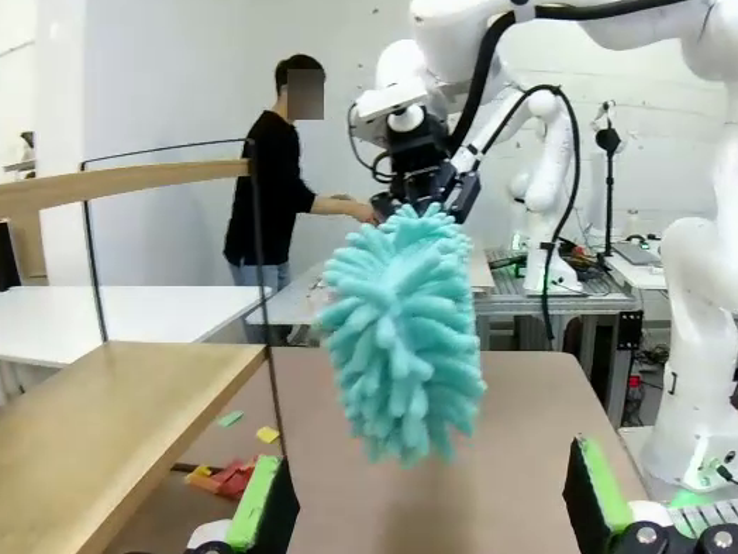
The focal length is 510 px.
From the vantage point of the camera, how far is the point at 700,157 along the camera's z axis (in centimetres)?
279.8

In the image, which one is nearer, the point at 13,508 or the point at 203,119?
the point at 13,508

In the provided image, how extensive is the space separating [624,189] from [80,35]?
118.27 inches

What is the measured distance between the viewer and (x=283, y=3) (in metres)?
2.96

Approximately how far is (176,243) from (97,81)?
0.87 m

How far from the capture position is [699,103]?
273.2 cm

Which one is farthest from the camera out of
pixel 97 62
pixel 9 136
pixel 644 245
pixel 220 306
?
pixel 9 136

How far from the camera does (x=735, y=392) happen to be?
687 mm

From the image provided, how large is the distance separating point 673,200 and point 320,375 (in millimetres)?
2998

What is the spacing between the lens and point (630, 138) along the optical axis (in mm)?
2843

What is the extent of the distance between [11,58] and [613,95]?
3.78m

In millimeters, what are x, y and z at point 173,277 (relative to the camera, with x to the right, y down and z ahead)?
(-898, -12, 2232)

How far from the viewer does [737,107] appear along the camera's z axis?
52.0 cm

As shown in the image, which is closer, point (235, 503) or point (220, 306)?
point (235, 503)

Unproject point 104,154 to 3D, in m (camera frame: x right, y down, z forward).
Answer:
(-0.997, -0.477, 1.719)

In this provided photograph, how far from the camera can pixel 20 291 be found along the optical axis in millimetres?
1648

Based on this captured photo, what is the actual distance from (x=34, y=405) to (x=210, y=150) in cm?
243.4

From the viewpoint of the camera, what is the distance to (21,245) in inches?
70.79

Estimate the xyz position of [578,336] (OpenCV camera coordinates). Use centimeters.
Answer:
(94.7, 25.8, 216.1)

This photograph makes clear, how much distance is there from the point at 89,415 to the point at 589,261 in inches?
80.46

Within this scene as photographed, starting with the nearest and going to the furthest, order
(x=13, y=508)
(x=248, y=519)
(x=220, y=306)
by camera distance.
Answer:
1. (x=248, y=519)
2. (x=13, y=508)
3. (x=220, y=306)

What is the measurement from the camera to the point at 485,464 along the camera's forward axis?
52.9 centimetres

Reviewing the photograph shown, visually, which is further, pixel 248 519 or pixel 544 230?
pixel 544 230
